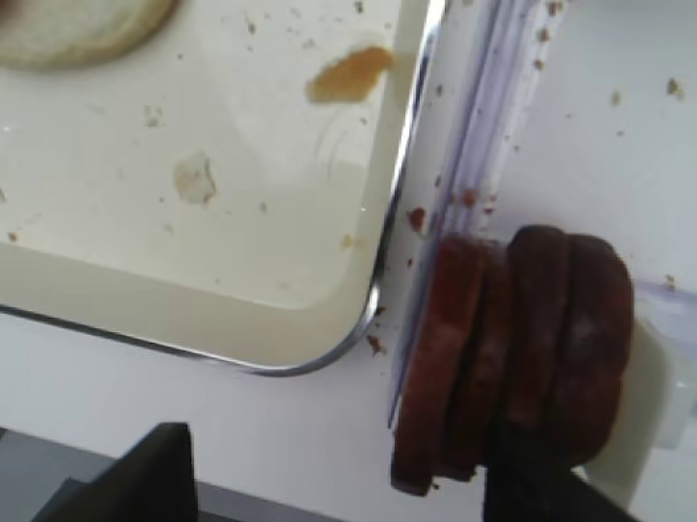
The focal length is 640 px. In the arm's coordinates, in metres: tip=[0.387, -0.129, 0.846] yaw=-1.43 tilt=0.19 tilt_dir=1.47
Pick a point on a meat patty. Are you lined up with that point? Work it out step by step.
Meat patty: pixel (460, 264)
Going straight down, the gripper lands at: (386, 322)
Error right in the image: about 0.020 m
Error up in the image: about 0.035 m
Image right, in the arm's axes = (cos(yaw), sin(yaw)) = (cos(-1.43), sin(-1.43)) = (0.140, -0.990)
Image up, in the arm's axes = (-sin(yaw), cos(yaw)) = (0.990, 0.140)
Move = error right * image right + error up * image up = 0.020 * (0.140, -0.990) + 0.035 * (0.990, 0.140) = (0.037, -0.015) m
New position = tip + move = (0.387, -0.129) + (0.037, -0.015) = (0.424, -0.144) m
Distance to move = sqrt(0.037^2 + (-0.015)^2) = 0.040 m
Lined up (within 0.02 m)? 0.040 >= 0.02, so no
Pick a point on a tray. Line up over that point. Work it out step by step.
Tray: pixel (54, 220)
Going straight down, the gripper lands at: (386, 322)
Error right in the image: about -0.101 m
Error up in the image: about 0.027 m
Image right, in the arm's axes = (cos(yaw), sin(yaw)) = (cos(-1.43), sin(-1.43)) = (0.140, -0.990)
Image up, in the arm's axes = (-sin(yaw), cos(yaw)) = (0.990, 0.140)
Move = error right * image right + error up * image up = -0.101 * (0.140, -0.990) + 0.027 * (0.990, 0.140) = (0.013, 0.104) m
New position = tip + move = (0.387, -0.129) + (0.013, 0.104) = (0.400, -0.025) m
Distance to move = sqrt(0.013^2 + 0.104^2) = 0.105 m
Lined up already (within 0.02 m)? 0.105 >= 0.02, so no
